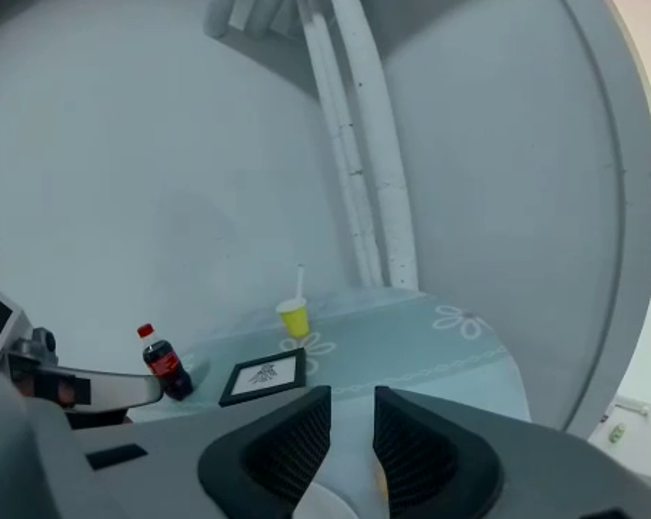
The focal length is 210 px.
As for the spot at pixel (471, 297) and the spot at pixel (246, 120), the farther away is the spot at pixel (246, 120).
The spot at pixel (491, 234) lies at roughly 52 cm from the camera.
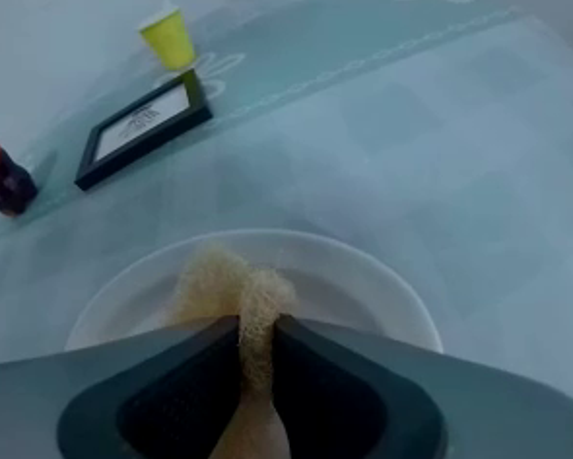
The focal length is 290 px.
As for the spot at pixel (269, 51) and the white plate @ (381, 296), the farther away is the spot at pixel (269, 51).
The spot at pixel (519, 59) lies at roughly 17 cm from the camera.
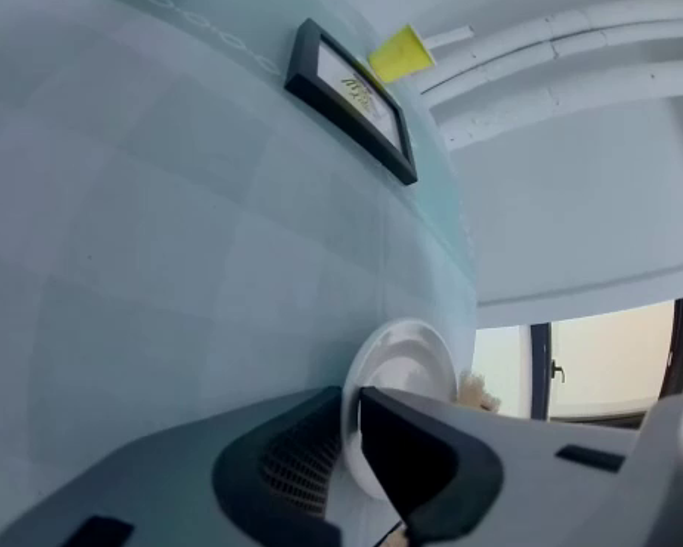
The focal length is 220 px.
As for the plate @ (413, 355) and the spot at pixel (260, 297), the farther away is the plate @ (413, 355).
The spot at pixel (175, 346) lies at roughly 6 cm from the camera.
